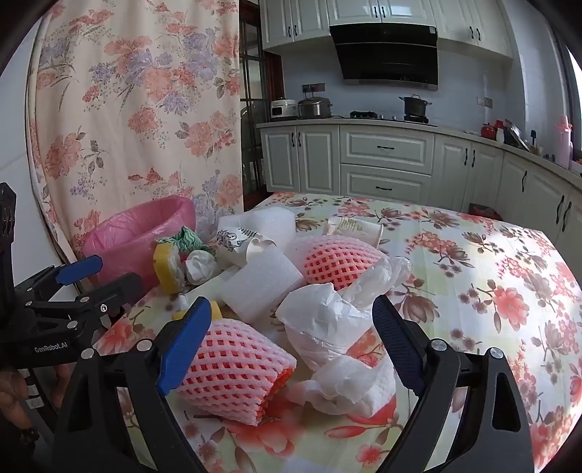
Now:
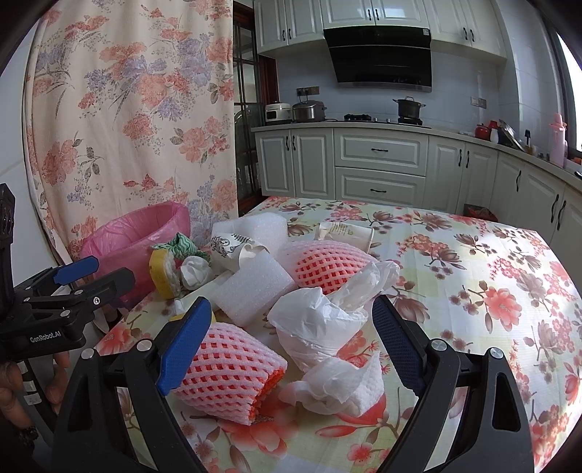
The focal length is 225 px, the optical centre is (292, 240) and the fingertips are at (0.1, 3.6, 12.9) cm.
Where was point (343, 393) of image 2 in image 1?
[356, 393]
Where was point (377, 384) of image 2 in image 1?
[389, 384]
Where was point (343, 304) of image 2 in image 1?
[354, 301]
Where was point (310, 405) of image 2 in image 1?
[319, 406]
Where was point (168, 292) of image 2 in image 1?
[172, 287]
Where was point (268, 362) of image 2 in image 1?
[278, 360]
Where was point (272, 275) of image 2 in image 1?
[280, 270]
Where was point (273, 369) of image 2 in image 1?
[283, 368]
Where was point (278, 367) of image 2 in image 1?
[287, 365]
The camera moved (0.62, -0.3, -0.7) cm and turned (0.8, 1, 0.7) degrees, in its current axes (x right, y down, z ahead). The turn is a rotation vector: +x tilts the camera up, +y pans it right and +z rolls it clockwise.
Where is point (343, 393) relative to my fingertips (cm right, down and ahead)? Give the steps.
Same point in image 1: (356, 393)
Lens distortion: too large to triangulate
Depth by eye ~ 12.4 cm
Right of the camera ~ 3.5 cm
Down from the camera ~ 10.4 cm
Offset = (right, down, depth) - fingertips = (3.5, 10.4, 12.4) - (0.1, 3.6, 12.9) = (3.4, 6.8, -0.5) cm
Would closing now pinch that exact spot? no
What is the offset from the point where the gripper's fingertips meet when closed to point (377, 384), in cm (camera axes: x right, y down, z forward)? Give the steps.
Same point in image 1: (389, 384)
Lens distortion: too large to triangulate
Depth by eye ~ 13.7 cm
Right of the camera ~ 6.5 cm
Down from the camera ~ 11.0 cm
Offset = (right, down, depth) - fingertips = (6.5, 11.0, 13.7) - (0.1, 3.6, 12.9) = (6.4, 7.4, 0.8) cm
Would closing now pinch that exact spot? no
